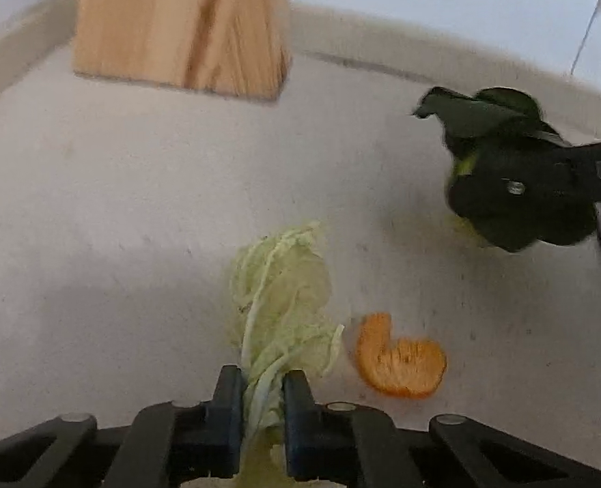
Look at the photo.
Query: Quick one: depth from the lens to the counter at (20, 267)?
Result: 21.4 cm
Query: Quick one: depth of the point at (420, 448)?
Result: 8.7 cm
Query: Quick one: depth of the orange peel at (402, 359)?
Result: 19.9 cm
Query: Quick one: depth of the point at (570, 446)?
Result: 18.8 cm
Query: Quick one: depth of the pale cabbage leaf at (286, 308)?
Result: 15.5 cm
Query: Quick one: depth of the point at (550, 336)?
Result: 22.9 cm
